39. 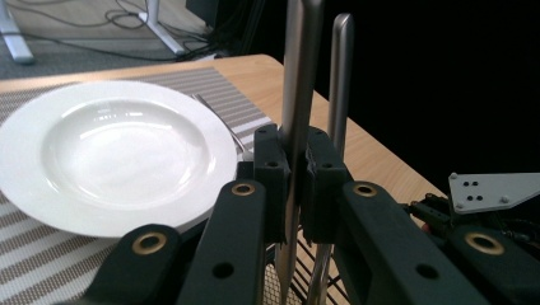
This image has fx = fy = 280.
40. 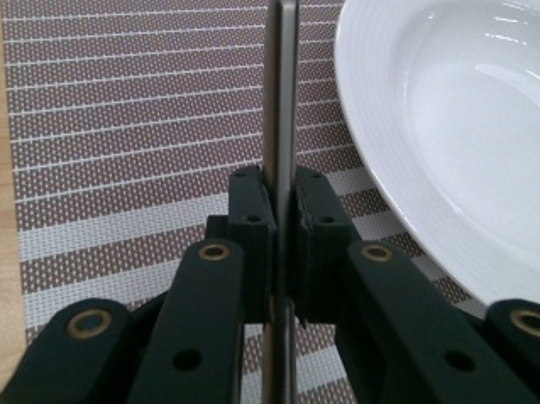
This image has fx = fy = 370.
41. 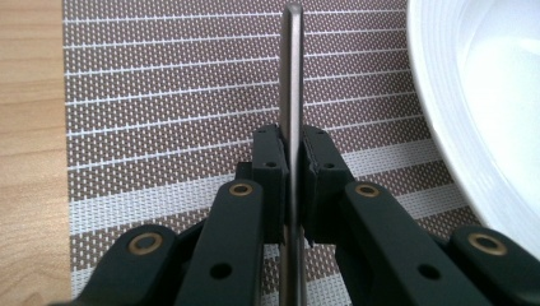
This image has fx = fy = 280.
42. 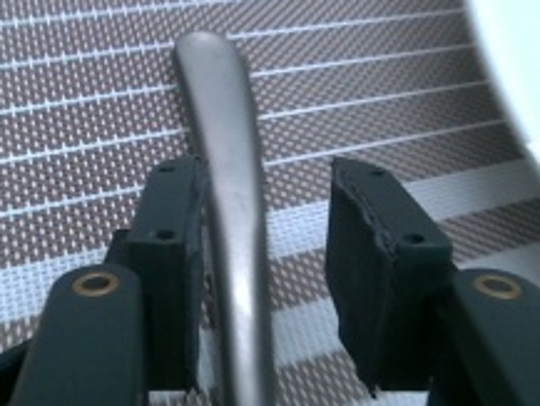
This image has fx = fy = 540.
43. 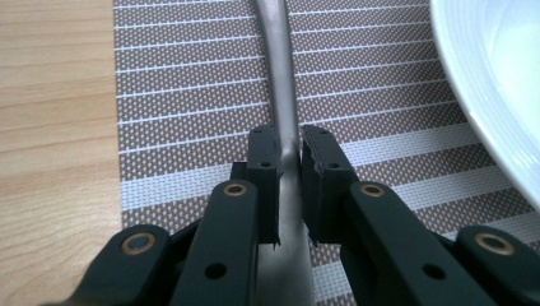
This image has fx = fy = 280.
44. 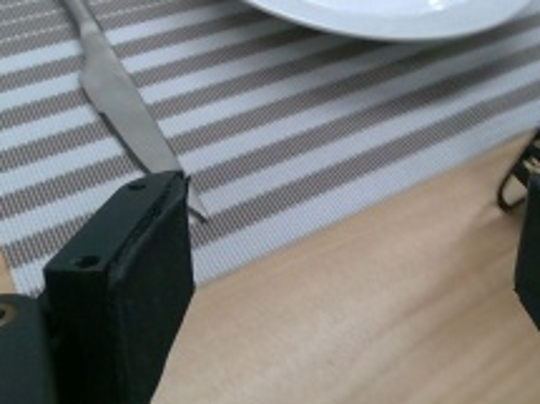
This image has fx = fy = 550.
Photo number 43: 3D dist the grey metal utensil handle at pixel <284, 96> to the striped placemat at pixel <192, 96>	0.04 m.
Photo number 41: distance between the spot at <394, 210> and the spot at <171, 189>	0.07 m.
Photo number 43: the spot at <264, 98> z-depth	0.12 m.
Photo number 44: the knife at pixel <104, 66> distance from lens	0.26 m.
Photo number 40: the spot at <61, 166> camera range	0.14 m.
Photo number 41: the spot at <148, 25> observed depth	0.12 m.
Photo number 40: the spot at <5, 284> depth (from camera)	0.12 m.
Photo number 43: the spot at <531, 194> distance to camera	0.08 m.
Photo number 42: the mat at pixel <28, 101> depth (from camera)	0.12 m.
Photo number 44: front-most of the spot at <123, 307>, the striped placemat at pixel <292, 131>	The spot at <123, 307>.
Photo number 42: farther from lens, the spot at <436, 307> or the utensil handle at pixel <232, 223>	The utensil handle at pixel <232, 223>.
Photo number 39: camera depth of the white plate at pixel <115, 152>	0.29 m.
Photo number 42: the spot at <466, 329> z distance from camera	0.07 m.
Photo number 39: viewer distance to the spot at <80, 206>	0.22 m.
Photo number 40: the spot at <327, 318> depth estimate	0.08 m.
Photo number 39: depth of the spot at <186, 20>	2.08 m.
